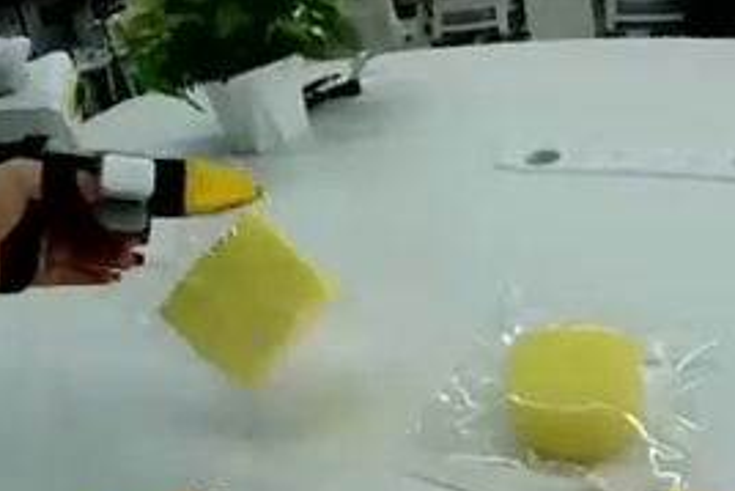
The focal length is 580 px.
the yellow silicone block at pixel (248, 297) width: 7.4 centimetres
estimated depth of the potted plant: 67.9 centimetres
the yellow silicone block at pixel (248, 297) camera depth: 32.6 centimetres
